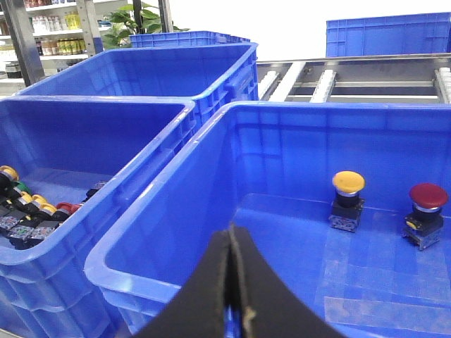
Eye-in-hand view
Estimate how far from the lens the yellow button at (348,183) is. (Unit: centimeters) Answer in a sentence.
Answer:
The yellow button at (348,183) appears at a camera distance of 41.4 centimeters.
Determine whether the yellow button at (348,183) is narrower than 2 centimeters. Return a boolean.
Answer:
False
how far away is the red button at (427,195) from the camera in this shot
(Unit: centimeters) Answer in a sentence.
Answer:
The red button at (427,195) appears at a camera distance of 37.9 centimeters.
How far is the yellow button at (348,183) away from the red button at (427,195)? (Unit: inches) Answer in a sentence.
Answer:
The distance of the yellow button at (348,183) from the red button at (427,195) is about 3.2 inches.
